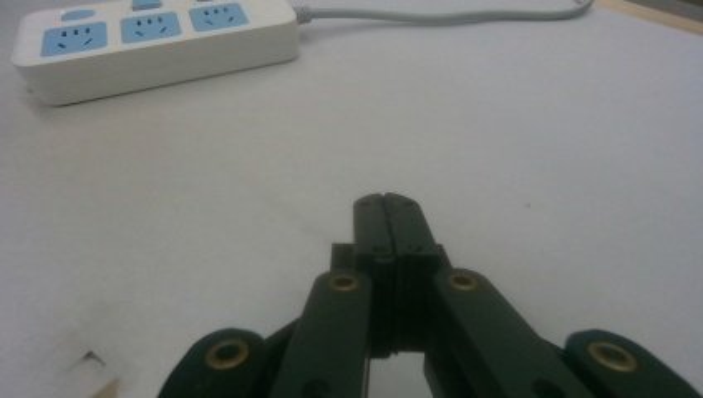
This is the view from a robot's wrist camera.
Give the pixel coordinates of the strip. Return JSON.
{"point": [156, 42]}
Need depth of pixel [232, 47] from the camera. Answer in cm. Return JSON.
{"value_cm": 23.5}
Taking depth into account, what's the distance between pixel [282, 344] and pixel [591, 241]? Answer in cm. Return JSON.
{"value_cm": 16.7}
